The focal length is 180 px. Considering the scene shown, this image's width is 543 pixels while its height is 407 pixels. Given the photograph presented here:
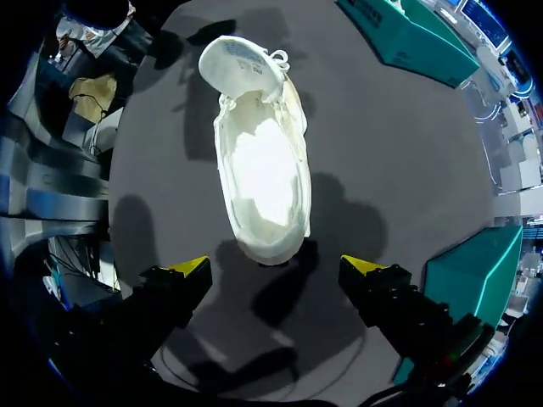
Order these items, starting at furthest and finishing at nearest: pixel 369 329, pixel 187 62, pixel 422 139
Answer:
pixel 187 62 > pixel 422 139 > pixel 369 329

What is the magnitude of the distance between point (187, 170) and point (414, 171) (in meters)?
0.368

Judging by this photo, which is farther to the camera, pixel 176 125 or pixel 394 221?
pixel 176 125

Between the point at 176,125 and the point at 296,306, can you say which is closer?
the point at 296,306

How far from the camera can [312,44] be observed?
27.1 cm

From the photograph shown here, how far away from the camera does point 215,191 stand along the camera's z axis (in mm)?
247

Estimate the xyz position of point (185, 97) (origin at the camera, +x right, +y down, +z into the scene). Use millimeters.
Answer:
(-168, -184, 270)

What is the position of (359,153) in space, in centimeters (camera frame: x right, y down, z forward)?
(12.5, -6.2, 24.2)

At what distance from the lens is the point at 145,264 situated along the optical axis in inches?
9.47

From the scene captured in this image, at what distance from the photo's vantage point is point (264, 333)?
22.1 cm

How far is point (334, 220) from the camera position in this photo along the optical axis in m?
0.235

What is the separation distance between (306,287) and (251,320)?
0.102 meters

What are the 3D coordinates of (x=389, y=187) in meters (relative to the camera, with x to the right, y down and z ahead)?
(0.175, -0.011, 0.234)

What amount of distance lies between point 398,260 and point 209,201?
0.996 feet

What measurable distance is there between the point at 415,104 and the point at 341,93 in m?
0.173

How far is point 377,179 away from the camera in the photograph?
237mm

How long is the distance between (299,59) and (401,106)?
0.698 ft

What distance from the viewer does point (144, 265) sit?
0.240 meters

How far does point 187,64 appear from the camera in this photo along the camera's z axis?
0.282m

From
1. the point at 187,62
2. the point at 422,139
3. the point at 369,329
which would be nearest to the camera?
the point at 369,329

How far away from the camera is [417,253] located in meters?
0.219

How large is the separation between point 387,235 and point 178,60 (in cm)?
54.7

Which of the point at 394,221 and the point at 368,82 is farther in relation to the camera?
the point at 368,82
